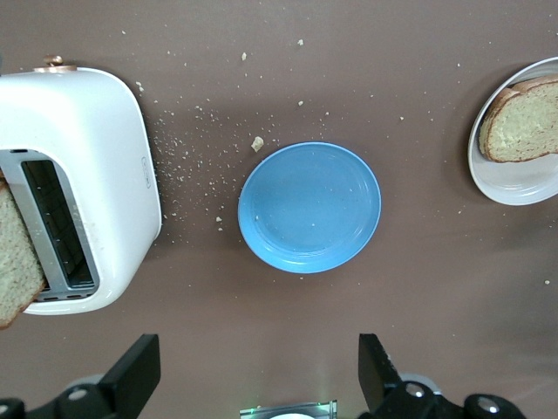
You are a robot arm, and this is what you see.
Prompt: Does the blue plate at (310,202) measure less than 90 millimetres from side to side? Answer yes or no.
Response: no

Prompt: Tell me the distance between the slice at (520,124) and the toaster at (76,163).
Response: 506 millimetres

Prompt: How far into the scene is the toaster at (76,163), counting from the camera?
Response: 275 millimetres

